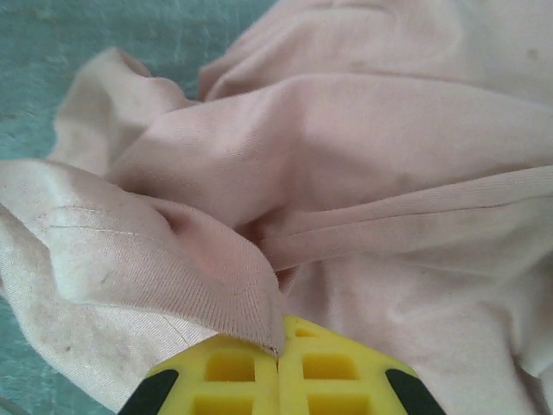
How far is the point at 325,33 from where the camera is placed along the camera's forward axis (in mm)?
155

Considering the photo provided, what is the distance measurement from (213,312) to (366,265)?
0.321 feet

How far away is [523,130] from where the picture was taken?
11.2 cm

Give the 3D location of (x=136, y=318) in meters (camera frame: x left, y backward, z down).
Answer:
(0.055, -0.129, 0.044)

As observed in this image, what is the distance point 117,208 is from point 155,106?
64 mm

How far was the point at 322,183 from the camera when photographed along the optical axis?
14.0cm

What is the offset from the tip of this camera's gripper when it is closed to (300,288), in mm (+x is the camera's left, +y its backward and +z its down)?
(-9, -61, 3)

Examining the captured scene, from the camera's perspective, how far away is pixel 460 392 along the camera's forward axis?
0.157 m

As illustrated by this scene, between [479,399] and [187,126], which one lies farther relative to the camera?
[479,399]

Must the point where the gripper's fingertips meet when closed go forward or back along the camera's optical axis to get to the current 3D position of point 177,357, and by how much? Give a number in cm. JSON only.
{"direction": "back", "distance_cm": 2.5}

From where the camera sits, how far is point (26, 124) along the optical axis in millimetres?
254

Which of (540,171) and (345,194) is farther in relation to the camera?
(345,194)

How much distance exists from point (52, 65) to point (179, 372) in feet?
0.898

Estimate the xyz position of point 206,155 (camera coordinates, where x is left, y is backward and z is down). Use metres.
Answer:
(0.028, -0.130, -0.019)

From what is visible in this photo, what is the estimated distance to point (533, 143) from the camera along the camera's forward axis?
0.362 feet

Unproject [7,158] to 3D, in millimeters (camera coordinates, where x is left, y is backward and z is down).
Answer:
(212, -260, -36)

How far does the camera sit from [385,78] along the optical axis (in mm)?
128

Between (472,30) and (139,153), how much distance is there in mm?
142

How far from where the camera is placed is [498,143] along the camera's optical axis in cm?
11.3

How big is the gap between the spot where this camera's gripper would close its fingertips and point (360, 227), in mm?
47

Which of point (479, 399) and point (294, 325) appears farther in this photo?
point (479, 399)

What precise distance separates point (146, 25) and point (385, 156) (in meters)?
0.196

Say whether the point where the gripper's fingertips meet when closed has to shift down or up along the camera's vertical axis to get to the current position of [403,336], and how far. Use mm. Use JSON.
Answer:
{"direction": "down", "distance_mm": 29}

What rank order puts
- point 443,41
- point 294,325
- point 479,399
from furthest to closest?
point 479,399 → point 443,41 → point 294,325

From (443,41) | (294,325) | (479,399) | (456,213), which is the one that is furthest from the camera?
(479,399)

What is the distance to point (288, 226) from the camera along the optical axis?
14.1cm

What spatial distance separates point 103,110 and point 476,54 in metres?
0.184
